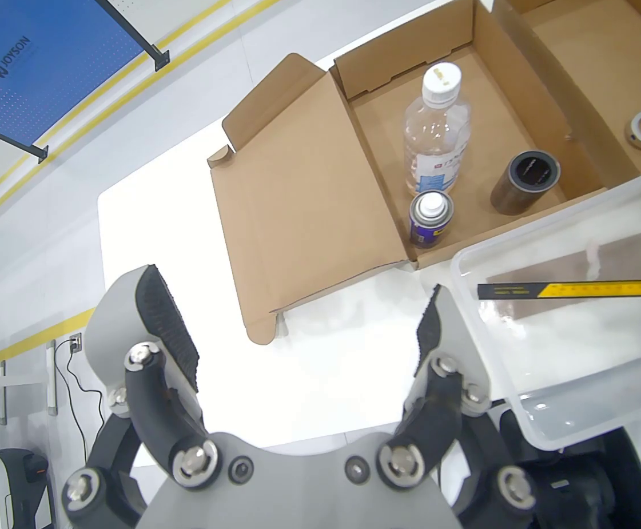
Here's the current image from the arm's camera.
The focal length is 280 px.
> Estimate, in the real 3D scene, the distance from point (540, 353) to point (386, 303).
~19.1 centimeters
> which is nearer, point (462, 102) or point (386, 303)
point (462, 102)
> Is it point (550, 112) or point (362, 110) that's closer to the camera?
point (550, 112)
